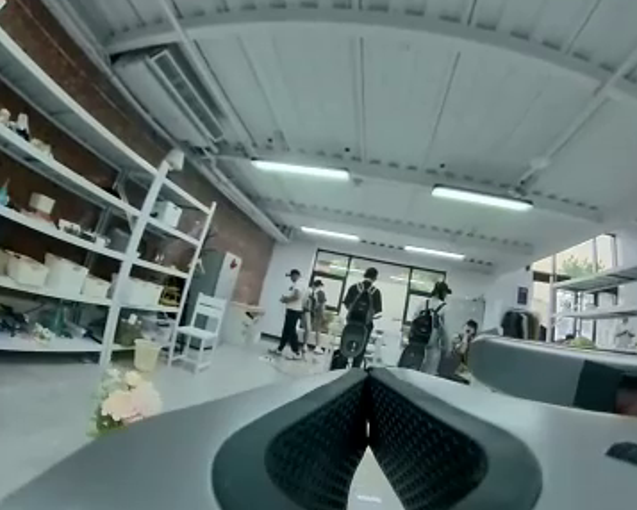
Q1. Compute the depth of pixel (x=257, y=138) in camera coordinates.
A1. 346.5 cm

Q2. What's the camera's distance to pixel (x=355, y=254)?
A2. 564.9 cm

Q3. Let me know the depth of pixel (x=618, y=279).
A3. 205.8 cm

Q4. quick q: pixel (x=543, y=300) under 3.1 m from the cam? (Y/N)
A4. N

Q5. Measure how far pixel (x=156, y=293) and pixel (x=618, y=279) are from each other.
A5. 535.0 cm

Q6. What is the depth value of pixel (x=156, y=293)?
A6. 283.8 cm

